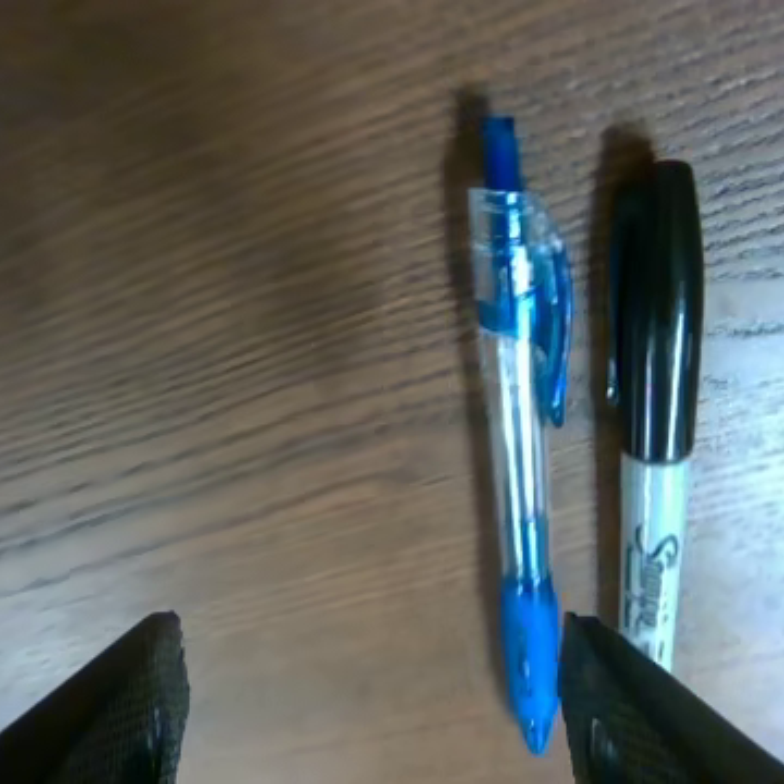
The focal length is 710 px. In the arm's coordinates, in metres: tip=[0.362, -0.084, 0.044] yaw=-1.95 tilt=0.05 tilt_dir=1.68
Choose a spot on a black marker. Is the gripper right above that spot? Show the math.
Black marker: at (652, 393)
Where the gripper would land: (388, 450)
Gap right in the image ≈ 0.045 m
Gap up in the image ≈ 0.020 m
Image right, in the arm's axes = (cos(yaw), sin(yaw)) = (cos(-1.95), sin(-1.95)) = (-0.370, -0.929)
Image up, in the arm's axes = (-sin(yaw), cos(yaw)) = (0.929, -0.370)
Move = gap right * image right + gap up * image up = 0.045 * (-0.370, -0.929) + 0.020 * (0.929, -0.370) = (0.002, -0.049) m
Target = tip + move = (0.362, -0.084) + (0.002, -0.049) = (0.364, -0.133) m
Length of the move = sqrt(0.002^2 + (-0.049)^2) = 0.049 m
Lined up (within 0.02 m)? 0.049 >= 0.02, so no
